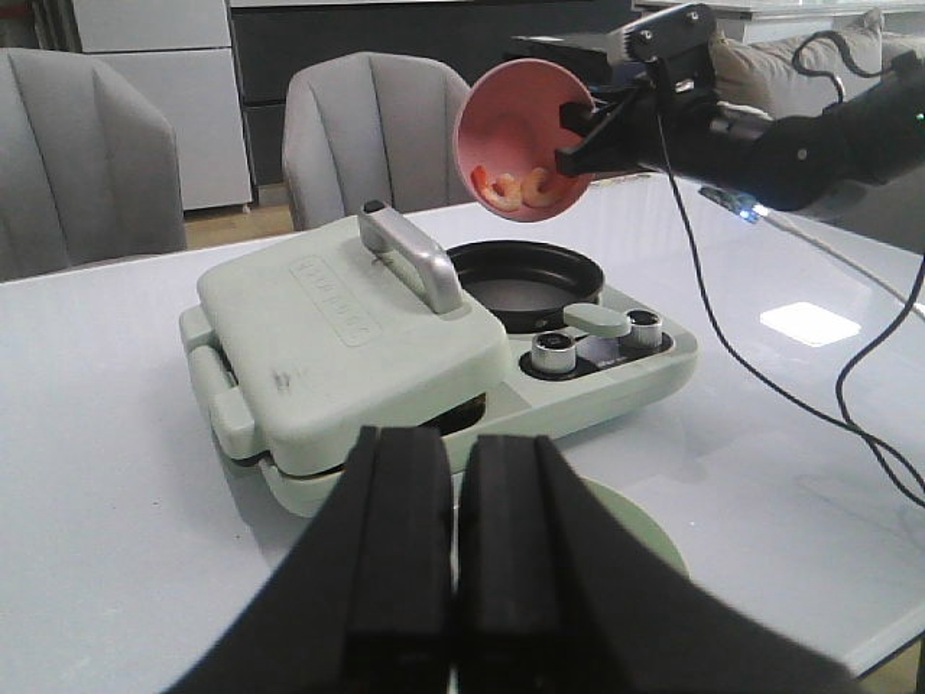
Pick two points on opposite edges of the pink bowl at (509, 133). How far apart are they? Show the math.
Real size ≈ 12.9 cm
Opposite edges: (523, 60), (523, 220)
Apparent size = 220 − 60 = 160 px
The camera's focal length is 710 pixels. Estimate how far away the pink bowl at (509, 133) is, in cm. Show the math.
Distance = focal length × real size / apparent size = 710 × 12.9 / 160 = 57.2 cm
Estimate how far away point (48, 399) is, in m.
0.605
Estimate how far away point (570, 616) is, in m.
0.077
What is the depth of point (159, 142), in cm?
158.1
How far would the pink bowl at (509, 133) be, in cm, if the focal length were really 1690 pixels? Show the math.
Distance = focal length × real size / apparent size = 1690 × 12.9 / 160 = 136.3 cm
